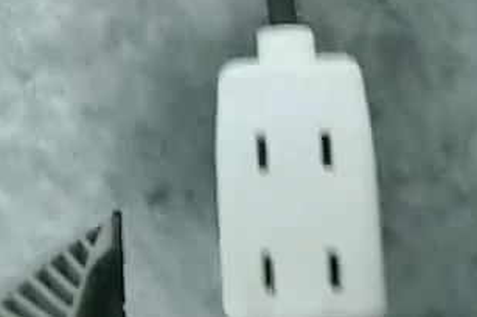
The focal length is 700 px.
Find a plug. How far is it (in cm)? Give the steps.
Location: (295, 162)
Edge pixels: (217, 182), (375, 172)
Apparent span = sqrt((375 - 217)**2 + (182 - 172)**2) = 158 px
Real span ~ 2.9 cm
Depth = focal length * real span / apparent span = 700 * 2.9 / 158 = 12.8 cm
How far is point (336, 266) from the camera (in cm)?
12.9
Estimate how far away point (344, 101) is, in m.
0.132
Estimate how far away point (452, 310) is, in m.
0.147
